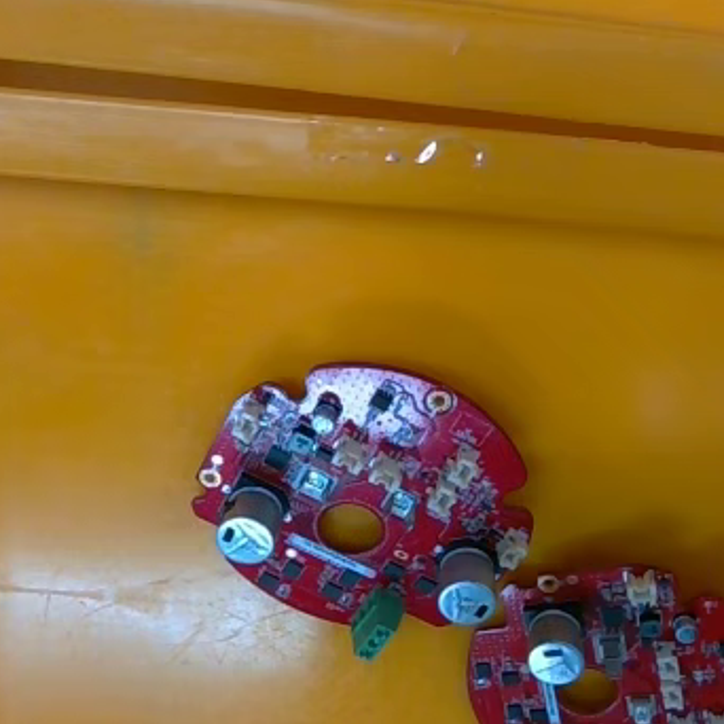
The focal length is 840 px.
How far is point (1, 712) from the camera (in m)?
0.276
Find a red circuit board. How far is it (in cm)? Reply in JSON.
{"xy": [396, 447], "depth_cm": 22.4}
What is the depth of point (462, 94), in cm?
14.3
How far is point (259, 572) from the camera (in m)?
0.251
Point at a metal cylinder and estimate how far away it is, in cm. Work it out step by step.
Pixel: (555, 644)
Opposite edges: (555, 608), (555, 684)
Size in pixels = 684 - 608 = 76 px
True size ≈ 2.1 cm
Depth = focal length × true size / size in pixels = 840 × 2.1 / 76 = 23.2 cm
